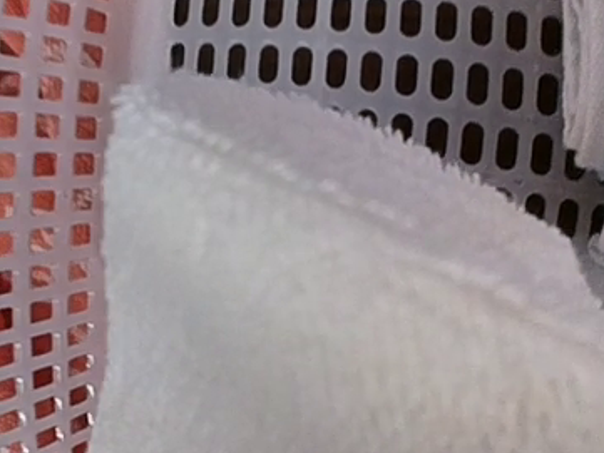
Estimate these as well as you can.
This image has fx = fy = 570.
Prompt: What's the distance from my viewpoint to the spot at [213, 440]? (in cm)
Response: 6.3 cm from the camera.

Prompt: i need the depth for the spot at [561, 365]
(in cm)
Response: 5.2 cm, roughly.

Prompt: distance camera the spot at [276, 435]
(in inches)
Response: It's about 2.4 in away.

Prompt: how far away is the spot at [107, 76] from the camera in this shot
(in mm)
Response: Depth: 160 mm.

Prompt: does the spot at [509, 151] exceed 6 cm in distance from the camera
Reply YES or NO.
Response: YES

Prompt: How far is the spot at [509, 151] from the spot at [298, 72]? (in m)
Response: Somewhere around 0.063 m.

